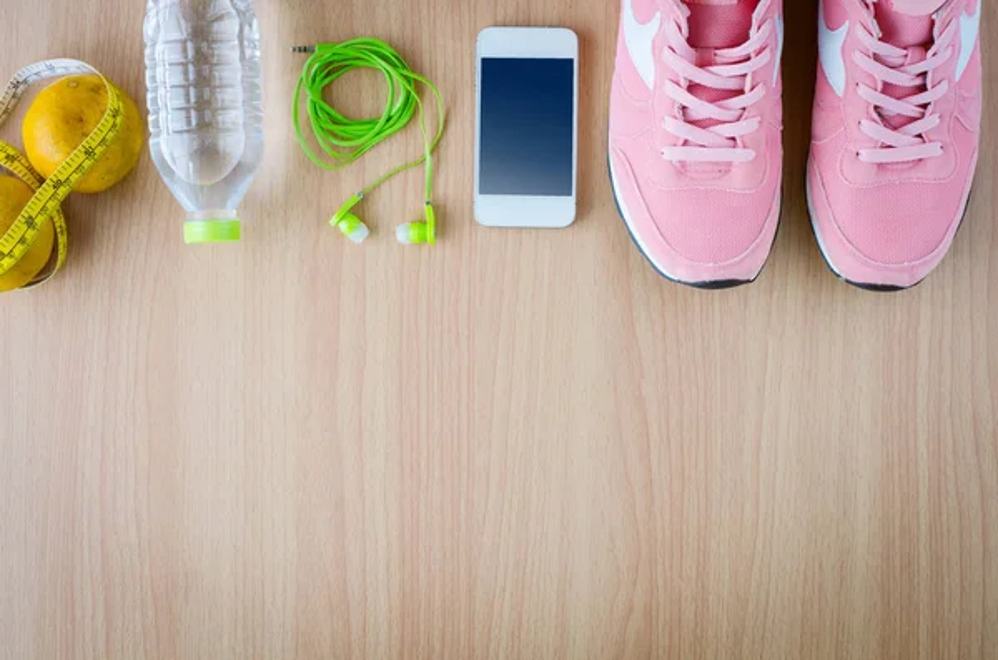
Compute the real length of the white smartphone @ (526, 127). (Unit: mm)
Answer: 115 mm
open gripper how much for the white smartphone @ (526, 127)? (Unit: mm)
Answer: 59 mm
How far back from the lens is the white smartphone @ (526, 127)? (Unit: mm)
Answer: 529 mm
Camera distance of the green earphone cord @ (363, 132)? (Unit: mm)
Answer: 533 mm
